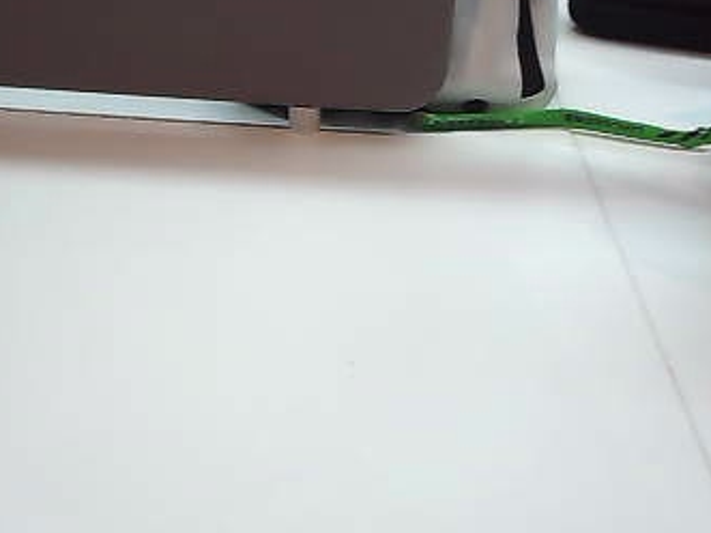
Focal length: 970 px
Input: Estimate depth: the surface at (469, 400). Measure in mm.
Output: Its depth is about 424 mm.
Input: Given the surface at (222, 69) and the surface at (404, 508), return the one closer to the camera.
Output: It looks like the surface at (404, 508) is nearer.
Input: Next: the surface at (409, 246) or the surface at (108, 114), which is closer to the camera?
Output: The closer one is the surface at (409, 246).
